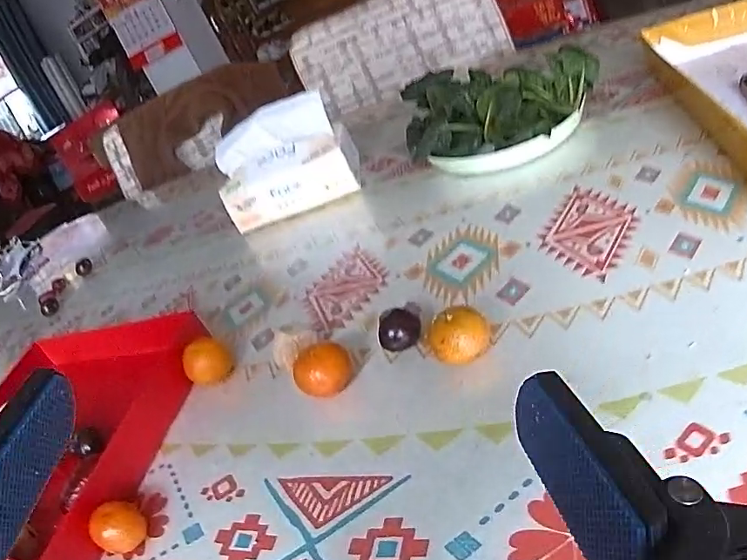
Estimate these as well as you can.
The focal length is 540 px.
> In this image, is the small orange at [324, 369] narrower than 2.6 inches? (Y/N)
Y
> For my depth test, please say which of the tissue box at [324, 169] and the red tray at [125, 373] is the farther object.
the tissue box
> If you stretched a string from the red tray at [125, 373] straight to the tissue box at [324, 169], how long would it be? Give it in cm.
around 27.1 centimeters
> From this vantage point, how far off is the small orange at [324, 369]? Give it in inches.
around 11.8 inches
